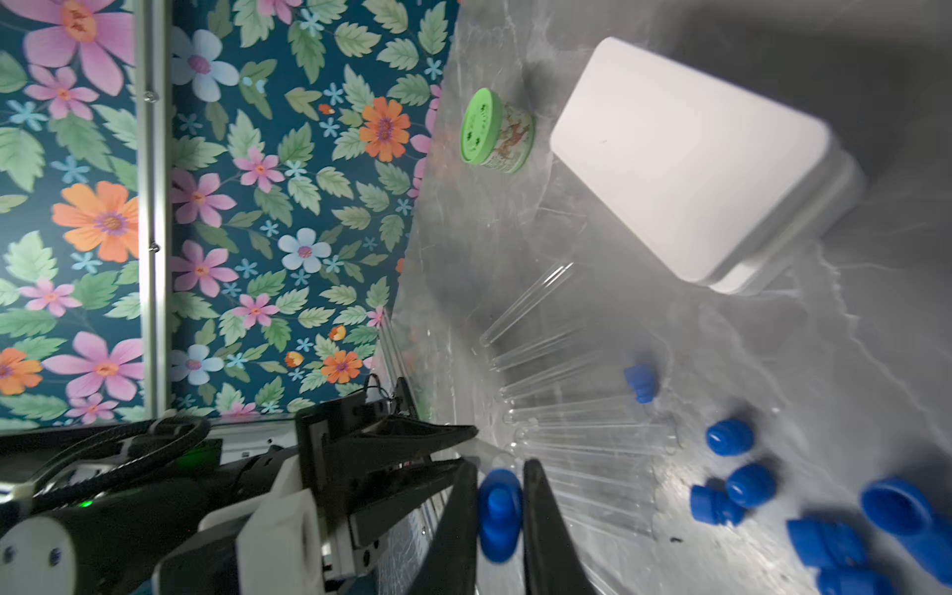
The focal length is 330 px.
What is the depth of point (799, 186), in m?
0.12
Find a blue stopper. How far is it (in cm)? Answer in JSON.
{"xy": [729, 435], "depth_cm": 15.5}
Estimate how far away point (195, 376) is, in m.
0.69
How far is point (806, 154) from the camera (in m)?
0.11
